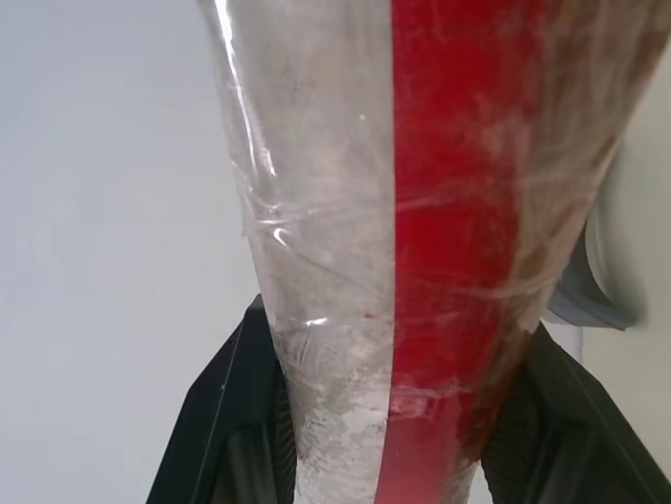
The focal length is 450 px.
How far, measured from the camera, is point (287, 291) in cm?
6.2

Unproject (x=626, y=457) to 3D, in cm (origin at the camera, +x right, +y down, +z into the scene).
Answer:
(4.0, 2.8, 5.9)

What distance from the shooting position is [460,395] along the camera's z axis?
6.3 centimetres

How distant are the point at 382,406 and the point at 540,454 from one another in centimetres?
2.3

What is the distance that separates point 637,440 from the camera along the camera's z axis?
61 mm

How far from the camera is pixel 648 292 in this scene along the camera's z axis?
358 millimetres

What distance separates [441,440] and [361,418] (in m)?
0.014

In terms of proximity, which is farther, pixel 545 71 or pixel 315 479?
pixel 315 479

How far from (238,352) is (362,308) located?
22 millimetres

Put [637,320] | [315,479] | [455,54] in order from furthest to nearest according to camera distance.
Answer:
[637,320] > [315,479] > [455,54]

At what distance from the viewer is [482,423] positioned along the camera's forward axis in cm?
6.8

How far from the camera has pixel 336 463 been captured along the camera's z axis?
74 millimetres

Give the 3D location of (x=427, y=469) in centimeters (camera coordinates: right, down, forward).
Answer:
(1.5, 3.6, 7.3)

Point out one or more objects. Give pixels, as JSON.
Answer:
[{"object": "red label strip", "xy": [461, 211]}]

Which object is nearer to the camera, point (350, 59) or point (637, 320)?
point (350, 59)

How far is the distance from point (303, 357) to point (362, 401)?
11 mm

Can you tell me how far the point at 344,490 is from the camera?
0.257ft

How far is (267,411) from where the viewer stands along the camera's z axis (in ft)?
0.198
